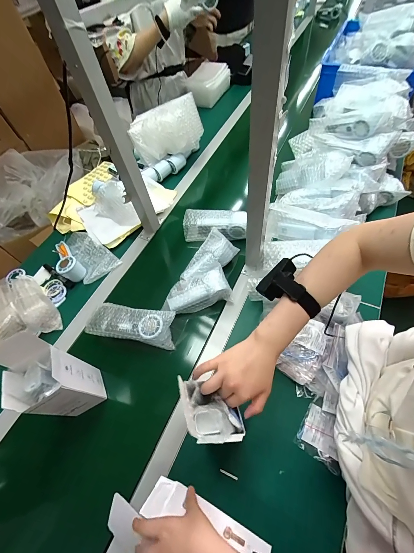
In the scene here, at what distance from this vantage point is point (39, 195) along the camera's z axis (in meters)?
1.48

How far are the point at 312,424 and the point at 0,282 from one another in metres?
0.86

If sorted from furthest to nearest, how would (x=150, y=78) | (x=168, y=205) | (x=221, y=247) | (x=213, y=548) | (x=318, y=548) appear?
1. (x=150, y=78)
2. (x=168, y=205)
3. (x=221, y=247)
4. (x=318, y=548)
5. (x=213, y=548)

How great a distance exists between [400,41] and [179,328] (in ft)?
3.66

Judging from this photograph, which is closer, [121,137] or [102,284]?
[121,137]

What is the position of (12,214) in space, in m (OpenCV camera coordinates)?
(-1.044, -0.333, 1.351)

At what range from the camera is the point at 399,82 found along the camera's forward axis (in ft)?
2.29

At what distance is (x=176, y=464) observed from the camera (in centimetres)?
45.8

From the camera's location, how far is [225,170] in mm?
1487

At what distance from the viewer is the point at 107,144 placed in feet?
1.81

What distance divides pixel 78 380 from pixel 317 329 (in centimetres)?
48.7

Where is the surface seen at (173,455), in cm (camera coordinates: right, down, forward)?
(-6.1, 33.1, 46.5)

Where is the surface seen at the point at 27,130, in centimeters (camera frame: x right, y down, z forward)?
(-110.5, -89.5, 154.6)

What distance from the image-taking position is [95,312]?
0.61m

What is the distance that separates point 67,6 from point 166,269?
66.6cm

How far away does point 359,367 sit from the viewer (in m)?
0.42

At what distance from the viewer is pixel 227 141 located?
1385 mm

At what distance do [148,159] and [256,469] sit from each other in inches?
36.34

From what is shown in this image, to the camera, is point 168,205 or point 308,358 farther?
point 168,205

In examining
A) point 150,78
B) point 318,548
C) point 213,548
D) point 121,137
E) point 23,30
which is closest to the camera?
point 213,548

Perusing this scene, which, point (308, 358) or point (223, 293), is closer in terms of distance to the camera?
point (308, 358)

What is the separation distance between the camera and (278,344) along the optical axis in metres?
0.36

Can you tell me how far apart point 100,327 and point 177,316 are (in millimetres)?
181
